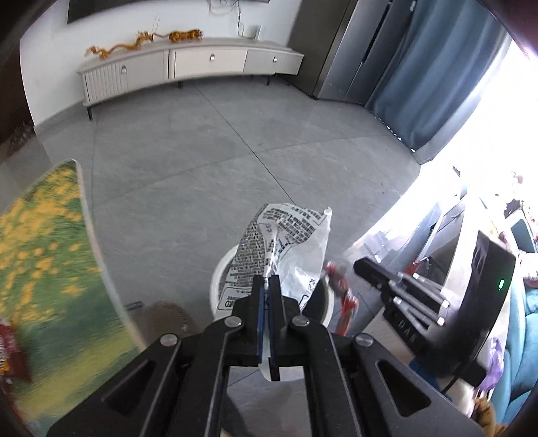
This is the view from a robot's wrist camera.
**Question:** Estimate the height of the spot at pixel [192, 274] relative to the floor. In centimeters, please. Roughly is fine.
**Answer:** approximately 0 cm

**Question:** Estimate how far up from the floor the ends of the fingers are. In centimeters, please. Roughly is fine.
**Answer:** approximately 51 cm

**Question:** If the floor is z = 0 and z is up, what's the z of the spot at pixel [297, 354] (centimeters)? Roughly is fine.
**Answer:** approximately 56 cm

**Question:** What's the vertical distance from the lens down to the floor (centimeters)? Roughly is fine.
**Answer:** approximately 64 cm

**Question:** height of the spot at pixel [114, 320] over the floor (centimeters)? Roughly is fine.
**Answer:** approximately 46 cm

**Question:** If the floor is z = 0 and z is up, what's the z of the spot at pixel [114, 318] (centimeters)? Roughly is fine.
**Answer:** approximately 46 cm

